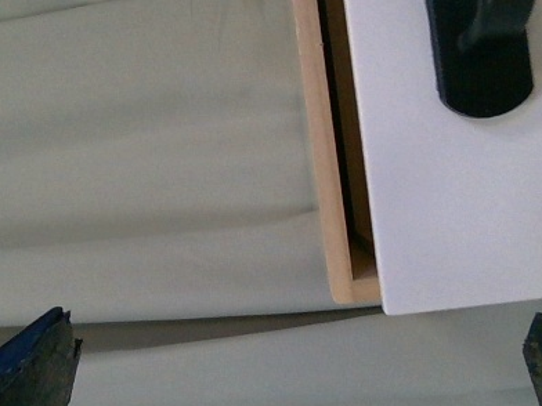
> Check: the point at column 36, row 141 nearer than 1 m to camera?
yes
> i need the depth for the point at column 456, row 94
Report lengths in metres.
around 0.178 m
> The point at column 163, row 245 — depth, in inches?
around 21.6 in
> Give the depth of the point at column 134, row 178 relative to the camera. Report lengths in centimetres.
around 55.9 cm
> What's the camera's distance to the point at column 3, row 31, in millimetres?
around 538 mm
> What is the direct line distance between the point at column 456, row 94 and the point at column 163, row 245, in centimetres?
around 41.3 cm
